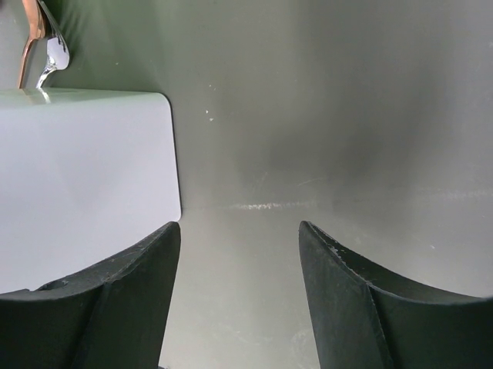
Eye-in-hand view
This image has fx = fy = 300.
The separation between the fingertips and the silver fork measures 0.20 metres.
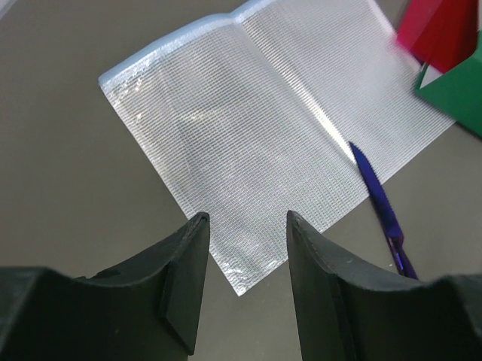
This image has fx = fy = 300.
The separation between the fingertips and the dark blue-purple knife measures 0.23 metres.
